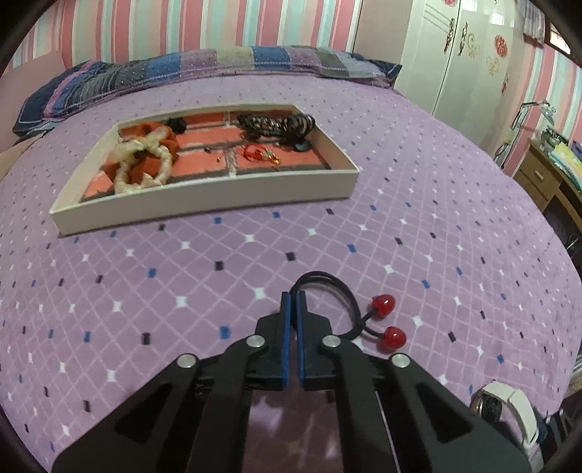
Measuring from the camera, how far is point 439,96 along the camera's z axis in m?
1.027

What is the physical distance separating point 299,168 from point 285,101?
31.1 centimetres

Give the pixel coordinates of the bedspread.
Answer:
(437, 226)

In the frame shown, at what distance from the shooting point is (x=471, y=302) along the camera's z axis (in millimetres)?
148

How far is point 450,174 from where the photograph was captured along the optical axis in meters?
0.322

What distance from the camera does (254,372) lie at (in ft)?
0.214

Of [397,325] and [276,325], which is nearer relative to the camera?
[276,325]

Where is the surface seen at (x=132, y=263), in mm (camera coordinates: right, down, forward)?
(-125, 19, 143)

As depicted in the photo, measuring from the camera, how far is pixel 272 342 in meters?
0.080

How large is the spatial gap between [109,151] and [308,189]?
326 mm

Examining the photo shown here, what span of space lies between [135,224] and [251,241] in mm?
114

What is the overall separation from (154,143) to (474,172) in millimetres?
587

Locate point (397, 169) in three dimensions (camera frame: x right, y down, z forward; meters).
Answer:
(0.157, -0.102, 0.293)

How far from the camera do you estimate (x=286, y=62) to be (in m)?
0.785

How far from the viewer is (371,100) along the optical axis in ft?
2.045

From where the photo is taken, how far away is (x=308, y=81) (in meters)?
0.729

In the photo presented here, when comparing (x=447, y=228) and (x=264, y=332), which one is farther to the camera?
(x=447, y=228)

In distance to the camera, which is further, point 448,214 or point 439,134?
point 439,134
